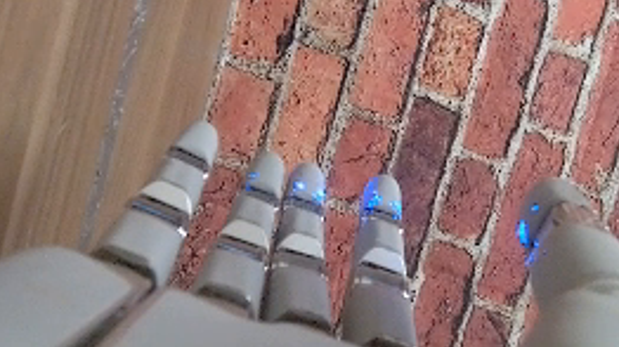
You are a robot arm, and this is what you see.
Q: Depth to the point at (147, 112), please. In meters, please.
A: I'd say 0.369 m.
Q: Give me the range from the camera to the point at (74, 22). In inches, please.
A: Somewhere near 9.2 in.
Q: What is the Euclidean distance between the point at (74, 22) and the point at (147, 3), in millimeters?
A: About 88 mm, straight-line.
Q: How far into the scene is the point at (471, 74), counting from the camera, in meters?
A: The camera is 0.580 m from the point at (471, 74).
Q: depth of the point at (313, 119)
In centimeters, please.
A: Somewhere near 56.9 cm.
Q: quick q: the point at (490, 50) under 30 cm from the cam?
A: no
